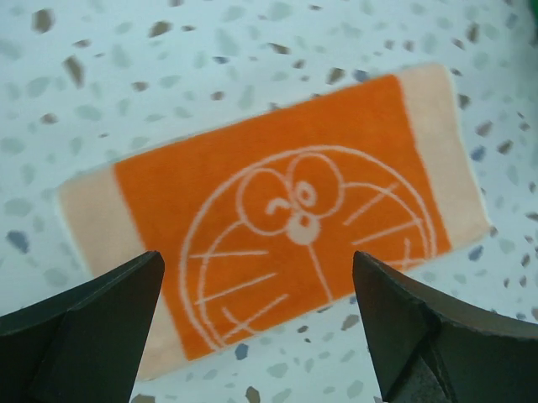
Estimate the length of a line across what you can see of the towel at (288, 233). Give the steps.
True size: about 17.4 cm
Endpoints: (246, 120), (317, 308)
Size in the image = sqrt((317 - 246)^2 + (308 - 120)^2) = 201 px
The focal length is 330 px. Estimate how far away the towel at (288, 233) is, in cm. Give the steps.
Distance from the camera = focal length * true size / size in the image = 330 * 17.4 / 201 = 28.6 cm
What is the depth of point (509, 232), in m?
0.342
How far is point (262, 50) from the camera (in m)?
0.293
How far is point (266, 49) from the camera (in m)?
0.293
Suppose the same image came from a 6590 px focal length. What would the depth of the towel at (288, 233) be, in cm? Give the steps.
Distance from the camera = focal length * true size / size in the image = 6590 * 17.4 / 201 = 570.5 cm
